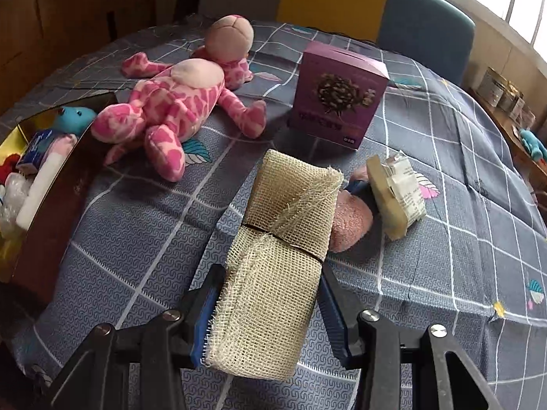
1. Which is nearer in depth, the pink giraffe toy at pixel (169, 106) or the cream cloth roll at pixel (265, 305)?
cream cloth roll
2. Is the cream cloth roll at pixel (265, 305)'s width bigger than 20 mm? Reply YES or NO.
YES
